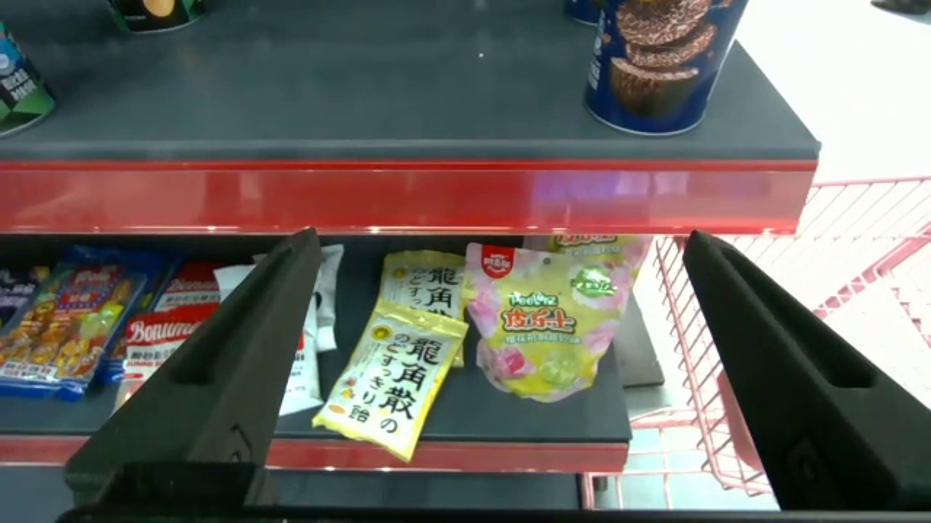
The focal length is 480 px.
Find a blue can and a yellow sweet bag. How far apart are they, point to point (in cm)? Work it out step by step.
Blue can: pixel (662, 60), depth ≈ 21.8 cm
Yellow sweet bag: pixel (400, 371), depth ≈ 60.6 cm
Offset across the image ≈ 28.9 cm
Depth offset = 60.6 − 21.8 = 38.8 cm
Total distance = √(offset across the image² + depth offset²) = √(28.9² + 38.8²) = 48.4 cm
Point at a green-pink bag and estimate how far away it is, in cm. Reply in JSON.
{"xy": [552, 311], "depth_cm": 51.1}
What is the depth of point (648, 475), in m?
0.951
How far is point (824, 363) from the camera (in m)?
0.086
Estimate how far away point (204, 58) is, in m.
0.323
